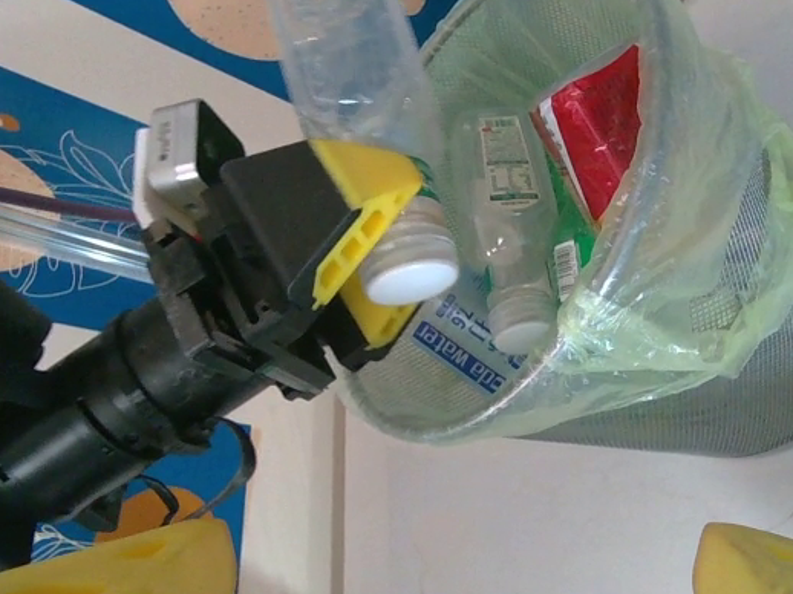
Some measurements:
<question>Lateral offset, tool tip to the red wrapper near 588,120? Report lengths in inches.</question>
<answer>2.0 inches to the right</answer>
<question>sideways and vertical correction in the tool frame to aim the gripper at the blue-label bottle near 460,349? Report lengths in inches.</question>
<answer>0.1 inches to the left, then 4.2 inches down</answer>
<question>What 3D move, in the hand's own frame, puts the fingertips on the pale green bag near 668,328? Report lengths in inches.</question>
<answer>3.0 inches to the right, then 1.1 inches down, then 5.3 inches forward</answer>
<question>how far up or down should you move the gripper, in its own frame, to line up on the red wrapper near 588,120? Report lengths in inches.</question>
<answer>1.6 inches up</answer>
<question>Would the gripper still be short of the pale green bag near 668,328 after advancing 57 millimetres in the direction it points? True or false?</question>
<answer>true</answer>
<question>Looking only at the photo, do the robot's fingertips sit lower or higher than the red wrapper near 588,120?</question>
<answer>lower</answer>
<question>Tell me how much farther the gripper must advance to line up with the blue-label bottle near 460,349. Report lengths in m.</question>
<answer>0.268 metres</answer>
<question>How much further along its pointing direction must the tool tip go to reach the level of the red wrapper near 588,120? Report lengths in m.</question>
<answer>0.188 metres</answer>
